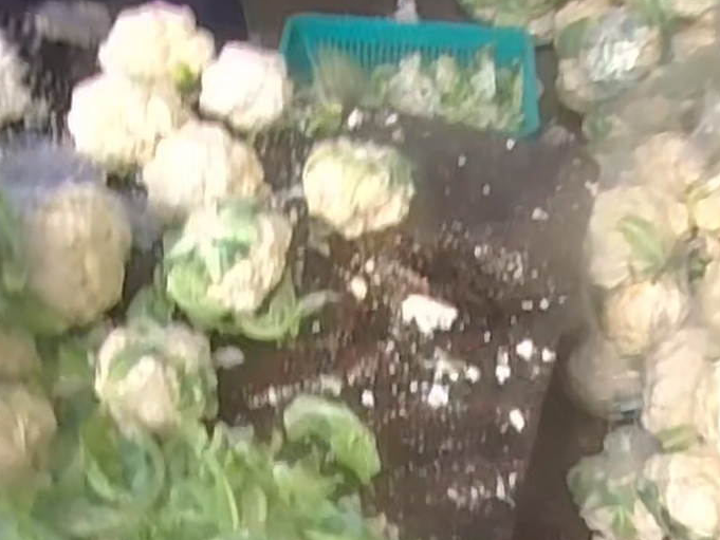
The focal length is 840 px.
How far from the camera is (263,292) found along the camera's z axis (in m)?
1.099

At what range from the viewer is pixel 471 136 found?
4.943 feet

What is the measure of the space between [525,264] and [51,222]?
0.650 metres

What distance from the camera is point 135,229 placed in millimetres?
1201

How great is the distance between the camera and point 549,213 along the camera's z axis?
50.92 inches

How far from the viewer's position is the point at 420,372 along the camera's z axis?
42.64 inches

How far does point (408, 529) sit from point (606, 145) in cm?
135.8

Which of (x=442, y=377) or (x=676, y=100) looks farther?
(x=676, y=100)

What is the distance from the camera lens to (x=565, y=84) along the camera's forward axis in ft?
6.668

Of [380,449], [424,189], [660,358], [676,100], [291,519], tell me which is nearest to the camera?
[291,519]

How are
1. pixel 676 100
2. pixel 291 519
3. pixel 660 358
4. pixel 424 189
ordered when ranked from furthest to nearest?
pixel 676 100
pixel 424 189
pixel 660 358
pixel 291 519

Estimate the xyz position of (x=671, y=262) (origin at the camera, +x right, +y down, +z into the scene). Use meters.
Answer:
(0.497, -0.012, 1.321)

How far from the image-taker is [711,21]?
171.7 cm

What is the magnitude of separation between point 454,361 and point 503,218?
0.297 metres

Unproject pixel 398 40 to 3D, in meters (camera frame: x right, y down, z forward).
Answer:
(0.087, -0.519, 1.896)

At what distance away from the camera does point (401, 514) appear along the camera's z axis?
0.940 m

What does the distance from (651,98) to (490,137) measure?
0.538m

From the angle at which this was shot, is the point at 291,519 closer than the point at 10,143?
Yes

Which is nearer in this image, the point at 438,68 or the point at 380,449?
the point at 380,449

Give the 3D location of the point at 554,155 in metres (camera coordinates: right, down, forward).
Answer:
(0.337, -0.197, 1.440)

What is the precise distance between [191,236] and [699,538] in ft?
2.519

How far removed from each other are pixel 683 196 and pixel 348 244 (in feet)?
1.819

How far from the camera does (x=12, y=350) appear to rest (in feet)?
3.321
